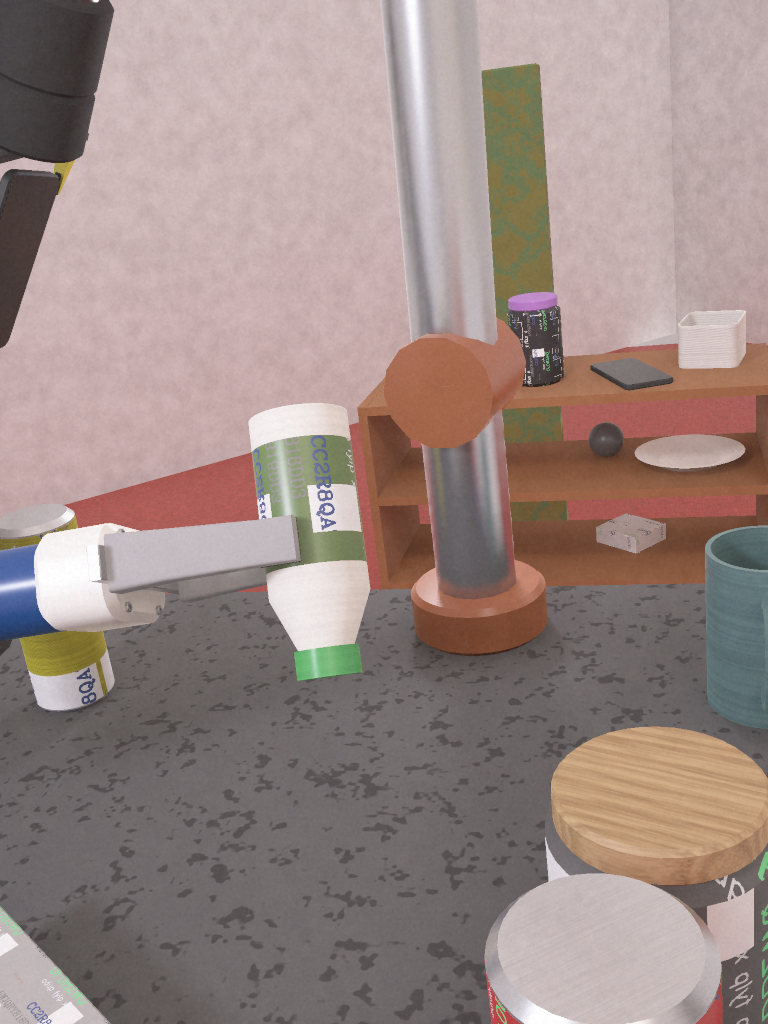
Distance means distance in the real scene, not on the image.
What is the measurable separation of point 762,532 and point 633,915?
0.362m

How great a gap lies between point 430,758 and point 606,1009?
33.3cm

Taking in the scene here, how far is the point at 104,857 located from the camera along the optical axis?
0.560 m

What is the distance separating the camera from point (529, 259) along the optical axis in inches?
91.15

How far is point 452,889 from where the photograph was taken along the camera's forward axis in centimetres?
50.5

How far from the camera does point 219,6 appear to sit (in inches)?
140.33

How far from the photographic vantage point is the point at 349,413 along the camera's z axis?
4.212m

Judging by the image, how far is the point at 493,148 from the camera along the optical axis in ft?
7.370

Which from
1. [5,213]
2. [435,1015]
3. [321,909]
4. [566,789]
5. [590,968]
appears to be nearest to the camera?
[590,968]

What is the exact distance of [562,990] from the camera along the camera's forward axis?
286mm

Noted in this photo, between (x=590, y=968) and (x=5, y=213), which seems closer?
(x=590, y=968)

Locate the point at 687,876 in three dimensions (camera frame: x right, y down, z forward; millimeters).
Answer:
(101, 121, 350)

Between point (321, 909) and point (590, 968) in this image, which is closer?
point (590, 968)

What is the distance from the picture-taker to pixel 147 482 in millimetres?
3828

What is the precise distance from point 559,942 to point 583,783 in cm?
9.2

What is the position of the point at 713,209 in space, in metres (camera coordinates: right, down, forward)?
(1.451, -1.332, 4.654)

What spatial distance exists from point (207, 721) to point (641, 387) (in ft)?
3.215

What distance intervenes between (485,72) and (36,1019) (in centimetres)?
213.0

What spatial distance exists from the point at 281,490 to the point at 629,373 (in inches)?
45.20

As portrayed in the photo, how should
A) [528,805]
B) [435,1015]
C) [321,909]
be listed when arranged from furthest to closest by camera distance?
[528,805], [321,909], [435,1015]

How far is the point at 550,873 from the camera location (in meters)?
0.391

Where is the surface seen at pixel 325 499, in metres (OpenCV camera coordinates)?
(-0.026, -0.006, 0.474)
